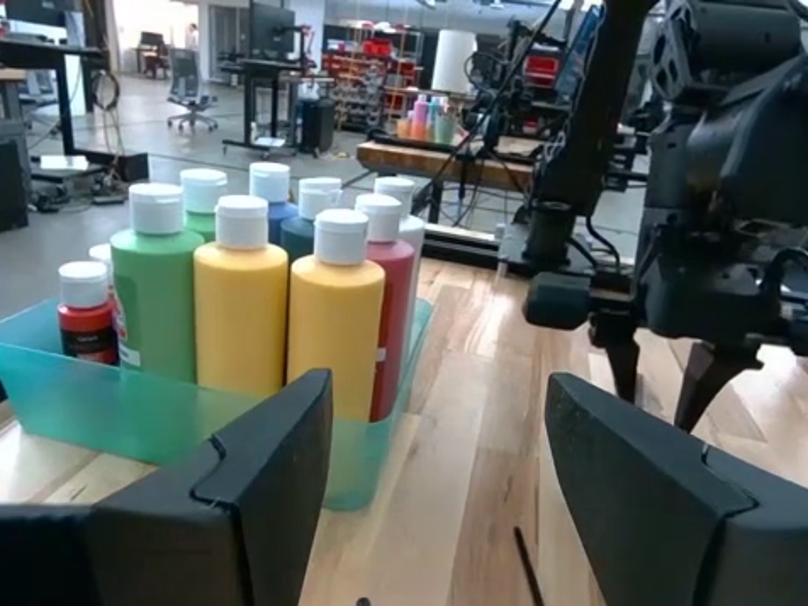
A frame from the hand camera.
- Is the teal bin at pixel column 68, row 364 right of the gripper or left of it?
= left
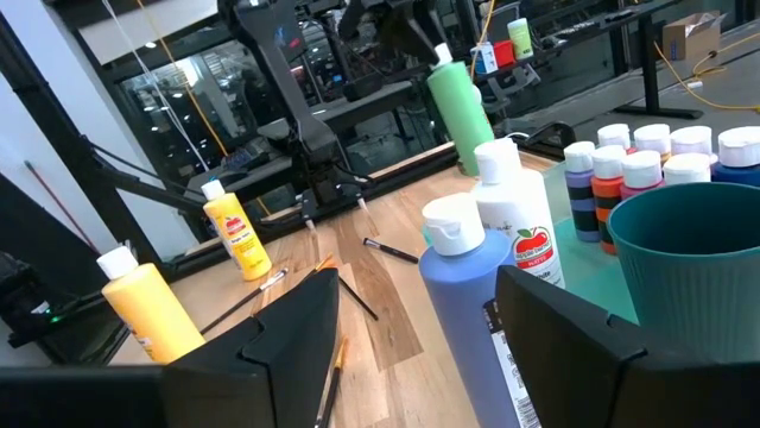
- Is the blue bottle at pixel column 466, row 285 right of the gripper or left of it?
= right
